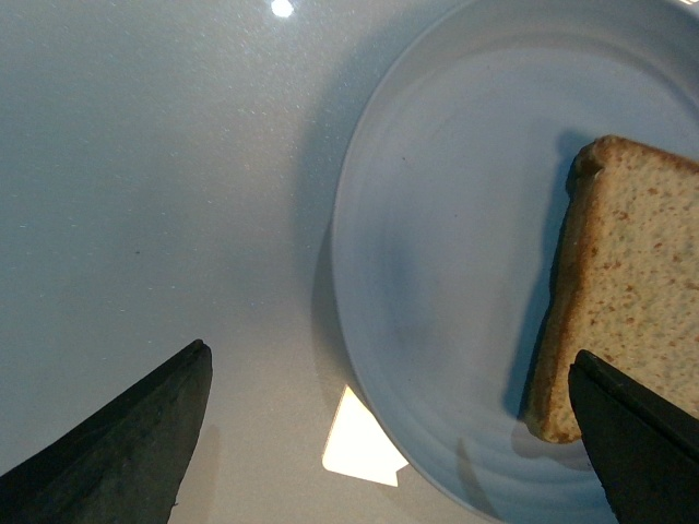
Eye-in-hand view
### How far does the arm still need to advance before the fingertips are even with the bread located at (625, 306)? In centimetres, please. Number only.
4.8

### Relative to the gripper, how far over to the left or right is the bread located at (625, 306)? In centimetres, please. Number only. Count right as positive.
+8.8

